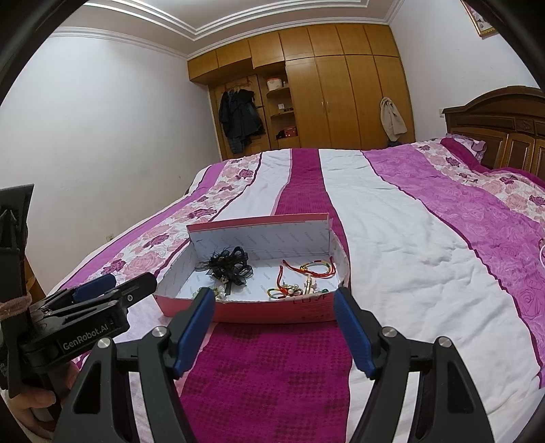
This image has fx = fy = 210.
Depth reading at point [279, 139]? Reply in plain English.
Estimated at 2.77 meters.
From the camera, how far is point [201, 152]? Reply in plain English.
Roughly 2.73 meters.
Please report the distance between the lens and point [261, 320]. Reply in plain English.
Approximately 0.25 meters.
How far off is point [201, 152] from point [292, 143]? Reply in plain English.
About 1.30 meters.
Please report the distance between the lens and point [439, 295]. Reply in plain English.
The camera is 0.21 meters from point [439, 295].
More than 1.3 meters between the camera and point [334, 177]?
nope
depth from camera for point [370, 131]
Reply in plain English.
It's 2.18 meters away.
